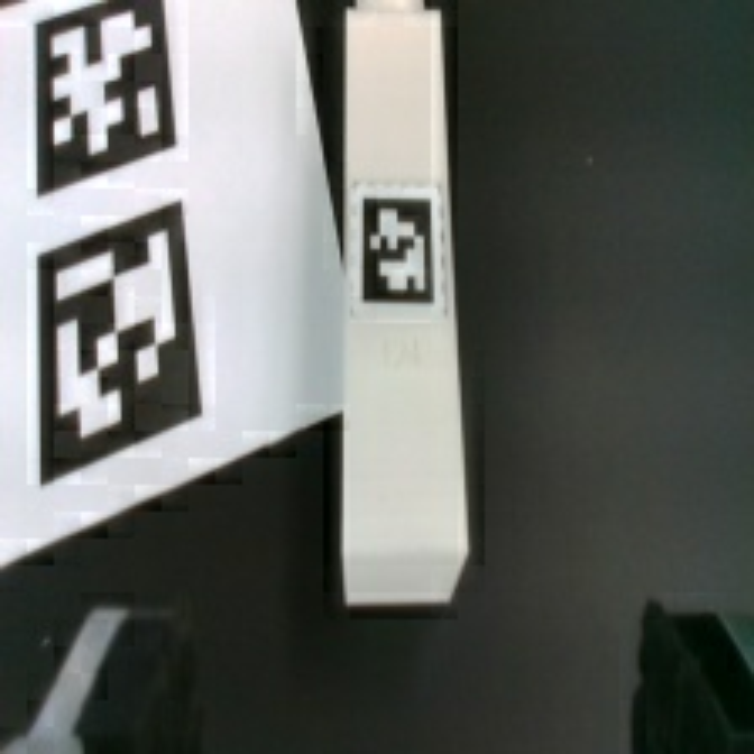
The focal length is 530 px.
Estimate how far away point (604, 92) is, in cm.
20.6
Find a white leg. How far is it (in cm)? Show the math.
Position in the image: (398, 321)
Endpoints: (351, 304), (452, 304)
Size in the image = 452 - 351 = 101 px
True size ~ 2.8 cm
Distance = focal length * true size / size in the image = 530 * 2.8 / 101 = 14.7 cm
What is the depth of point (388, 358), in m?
0.141
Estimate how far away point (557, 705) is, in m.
0.148
